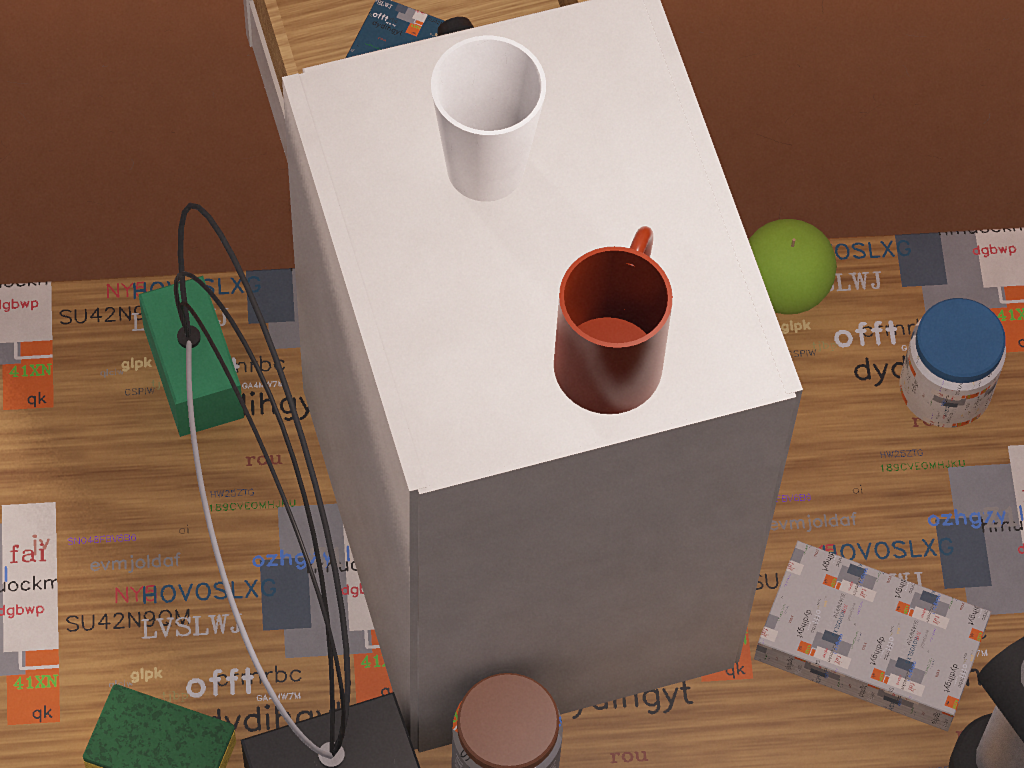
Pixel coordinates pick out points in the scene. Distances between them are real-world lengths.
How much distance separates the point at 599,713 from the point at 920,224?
79.2cm

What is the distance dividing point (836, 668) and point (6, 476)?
26.51 inches

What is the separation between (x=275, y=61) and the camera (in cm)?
253.3

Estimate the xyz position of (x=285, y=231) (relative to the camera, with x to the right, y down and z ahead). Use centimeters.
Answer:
(-20.9, -14.1, 317.4)

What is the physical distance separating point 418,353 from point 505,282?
7.8 centimetres

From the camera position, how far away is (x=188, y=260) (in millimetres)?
3211

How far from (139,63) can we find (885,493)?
2.370 feet

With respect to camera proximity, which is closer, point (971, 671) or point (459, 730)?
point (459, 730)

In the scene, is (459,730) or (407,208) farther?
(459,730)

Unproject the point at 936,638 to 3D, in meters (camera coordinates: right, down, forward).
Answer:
(0.328, 0.196, 2.652)

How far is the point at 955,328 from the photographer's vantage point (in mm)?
2704

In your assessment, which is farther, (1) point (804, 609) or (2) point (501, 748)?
(1) point (804, 609)

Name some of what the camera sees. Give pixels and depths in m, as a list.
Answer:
- jar (953, 363): 2.691 m
- box (872, 635): 2.651 m

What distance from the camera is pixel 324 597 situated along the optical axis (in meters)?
2.482

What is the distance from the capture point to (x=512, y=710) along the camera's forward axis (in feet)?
8.214

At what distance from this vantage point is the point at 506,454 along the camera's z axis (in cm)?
221.3

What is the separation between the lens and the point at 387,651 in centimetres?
262.2

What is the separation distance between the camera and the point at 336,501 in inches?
107.44
